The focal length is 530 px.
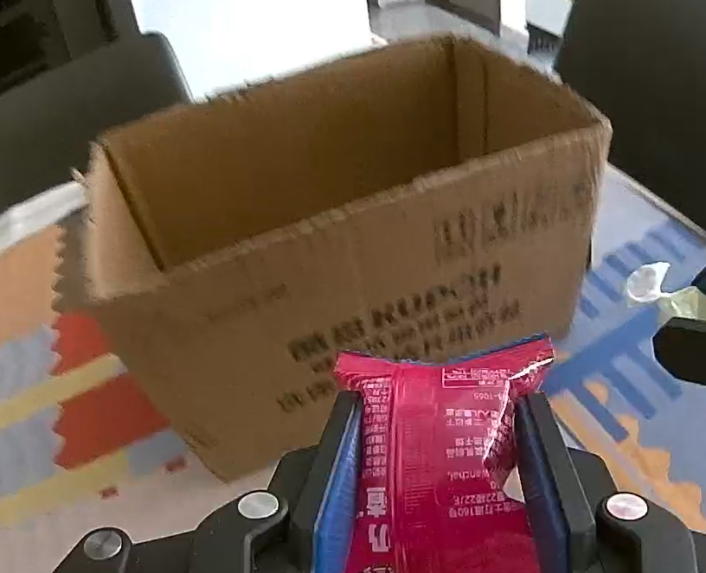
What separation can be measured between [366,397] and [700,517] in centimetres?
22.0

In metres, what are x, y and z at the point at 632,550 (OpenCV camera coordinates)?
(0.040, 0.040, 0.063)

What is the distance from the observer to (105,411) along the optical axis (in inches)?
13.04

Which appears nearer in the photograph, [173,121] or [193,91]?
[173,121]

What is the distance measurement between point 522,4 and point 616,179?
92.63 inches

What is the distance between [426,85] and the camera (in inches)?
12.64

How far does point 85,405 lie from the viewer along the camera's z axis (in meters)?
0.338

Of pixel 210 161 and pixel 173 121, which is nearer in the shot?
pixel 173 121

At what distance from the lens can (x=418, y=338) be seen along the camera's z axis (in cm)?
25.2

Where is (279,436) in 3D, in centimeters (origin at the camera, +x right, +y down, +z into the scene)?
(-3.9, 7.7, 26.7)

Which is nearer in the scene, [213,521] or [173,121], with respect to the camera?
[213,521]

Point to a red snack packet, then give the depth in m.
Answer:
(435, 481), 0.097 m

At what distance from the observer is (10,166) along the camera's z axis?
627mm

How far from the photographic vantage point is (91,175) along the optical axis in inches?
9.51

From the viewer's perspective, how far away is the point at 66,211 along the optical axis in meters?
0.534

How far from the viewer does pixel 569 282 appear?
0.269 m

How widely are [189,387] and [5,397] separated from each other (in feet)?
0.839

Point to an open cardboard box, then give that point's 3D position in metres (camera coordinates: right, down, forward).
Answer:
(353, 238), at (0.000, -0.017, 0.196)

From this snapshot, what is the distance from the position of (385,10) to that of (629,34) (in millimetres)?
2975
